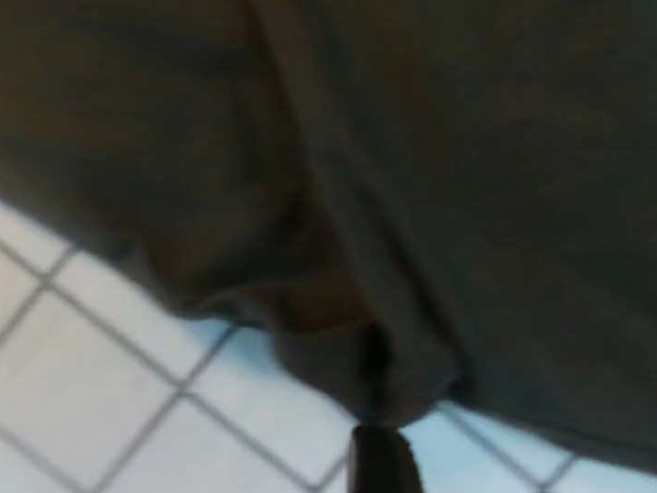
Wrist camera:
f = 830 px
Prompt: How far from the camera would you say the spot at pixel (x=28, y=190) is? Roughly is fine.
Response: approx. 22cm

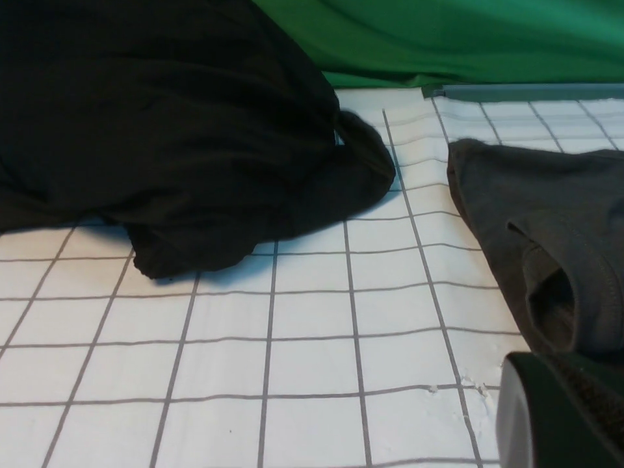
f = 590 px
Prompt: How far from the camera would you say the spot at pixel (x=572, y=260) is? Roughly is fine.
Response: approx. 28cm

